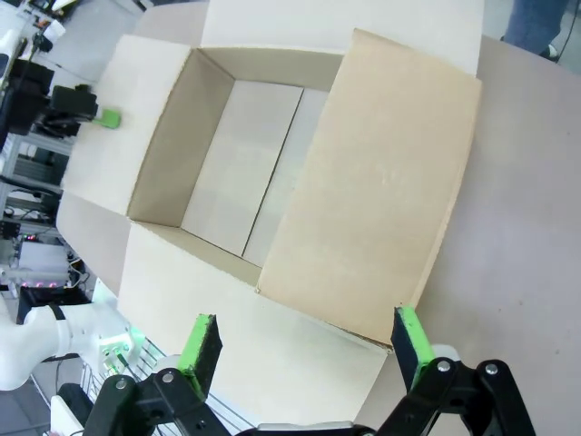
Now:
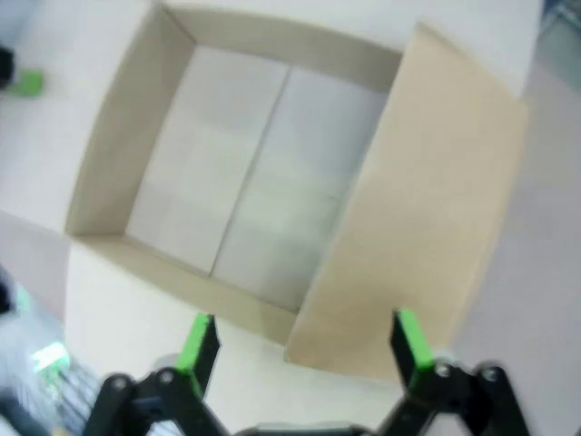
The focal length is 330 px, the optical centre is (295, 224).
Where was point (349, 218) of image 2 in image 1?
[302, 180]
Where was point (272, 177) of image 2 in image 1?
[290, 177]
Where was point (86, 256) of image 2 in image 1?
[142, 234]
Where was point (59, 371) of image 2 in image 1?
[120, 354]
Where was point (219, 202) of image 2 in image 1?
[250, 199]
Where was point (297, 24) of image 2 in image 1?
[289, 53]
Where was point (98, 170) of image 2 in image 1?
[156, 172]
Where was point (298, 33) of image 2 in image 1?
[293, 59]
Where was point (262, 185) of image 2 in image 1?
[282, 184]
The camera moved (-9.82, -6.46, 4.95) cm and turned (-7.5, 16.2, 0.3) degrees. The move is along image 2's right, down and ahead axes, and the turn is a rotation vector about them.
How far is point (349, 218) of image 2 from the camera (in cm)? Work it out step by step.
In image 1: (302, 180)
Lens distortion: small
Corrected for the turn = (302, 180) rotated by (7.5, -16.2, -0.3) degrees = (205, 133)
Shift in x = 205 - 349 = -144 px
Pixels from centre = 205 - 295 = -90 px
Depth = (focal length × move right - pixels from centre × move ahead) / shift = (330 × (-9.82) - (-90) × 4.95) / (-144) = (-3240.6 - (-445.5)) / (-144) = -2795.1 / (-144) = 19.4 cm
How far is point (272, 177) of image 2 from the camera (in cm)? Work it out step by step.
In image 1: (290, 177)
Lens distortion: small
Corrected for the turn = (290, 177) rotated by (7.5, -16.2, -0.3) degrees = (192, 128)
Shift in x = 192 - 272 = -80 px
Pixels from centre = 192 - 295 = -103 px
Depth = (focal length × move right - pixels from centre × move ahead) / shift = (330 × (-9.82) - (-103) × 4.95) / (-80) = (-3240.6 - (-509.85)) / (-80) = -2730.75 / (-80) = 34.1 cm
